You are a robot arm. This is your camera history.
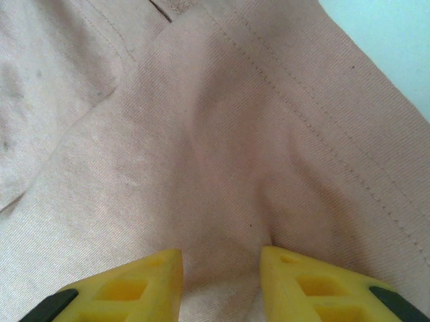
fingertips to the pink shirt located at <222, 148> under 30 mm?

no

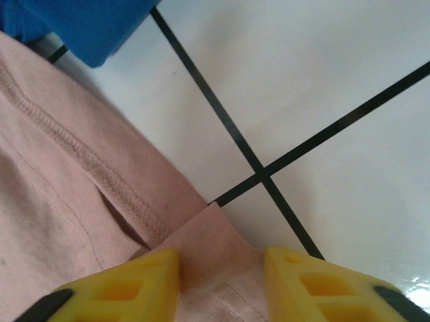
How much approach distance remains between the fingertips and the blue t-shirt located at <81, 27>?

45 mm

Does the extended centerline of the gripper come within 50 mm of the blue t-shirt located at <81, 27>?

no

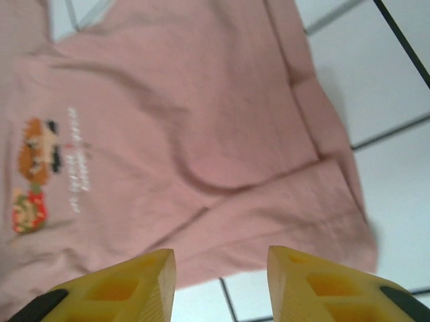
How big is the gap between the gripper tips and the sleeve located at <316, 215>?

128 mm

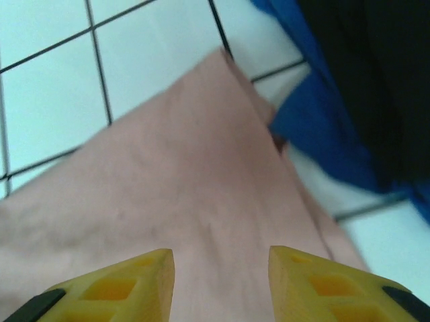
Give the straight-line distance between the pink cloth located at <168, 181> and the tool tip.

94 mm

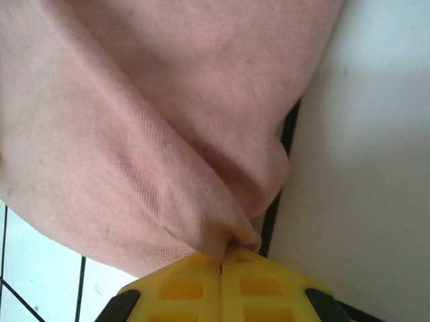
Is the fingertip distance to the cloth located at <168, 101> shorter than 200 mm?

yes

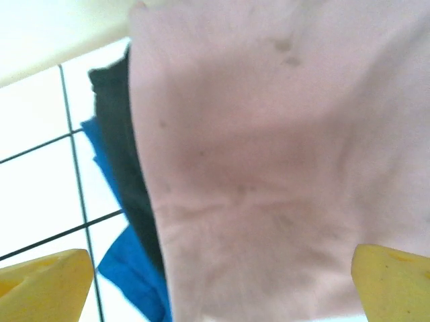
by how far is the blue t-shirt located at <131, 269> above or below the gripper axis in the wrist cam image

down 101 mm

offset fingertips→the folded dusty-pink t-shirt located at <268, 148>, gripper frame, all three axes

right 32 mm / up 5 mm / forward 89 mm

